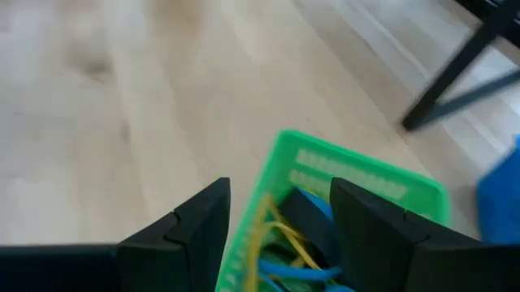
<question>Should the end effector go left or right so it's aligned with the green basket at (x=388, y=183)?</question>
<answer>right</answer>
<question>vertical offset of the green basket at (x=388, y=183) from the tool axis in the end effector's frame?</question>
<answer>down 31 mm</answer>
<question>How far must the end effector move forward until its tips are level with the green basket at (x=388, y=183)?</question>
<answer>62 mm</answer>
